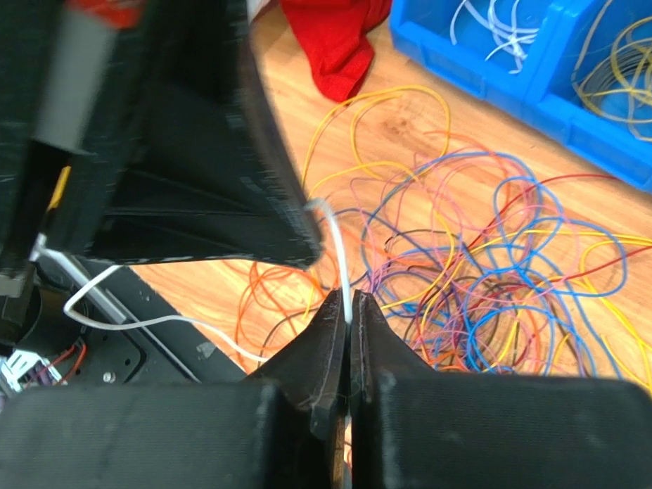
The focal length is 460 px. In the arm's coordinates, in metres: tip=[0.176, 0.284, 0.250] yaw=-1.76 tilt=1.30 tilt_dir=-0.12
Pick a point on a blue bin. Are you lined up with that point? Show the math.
Blue bin: pixel (598, 138)
Spot straight below the gripper: (428, 386)
Gap right in the picture ≈ 0.145 m
Gap up in the picture ≈ 0.166 m
Picture right, in the arm's axes = (cos(yaw), sin(yaw)) = (cos(-1.76), sin(-1.76)) = (-0.188, -0.982)
Picture up, in the arm's axes = (-sin(yaw), cos(yaw)) = (0.982, -0.188)
Move = gap right × picture right + gap up × picture up = 0.145 × (-0.188, -0.982) + 0.166 × (0.982, -0.188) = (0.136, -0.174) m
New position = tip + move = (0.176, 0.284) + (0.136, -0.174) = (0.312, 0.110) m
Length of the move = √(0.136² + (-0.174)²) = 0.221 m
Lined up (within 0.02 m)? 0.221 ≥ 0.02, so no
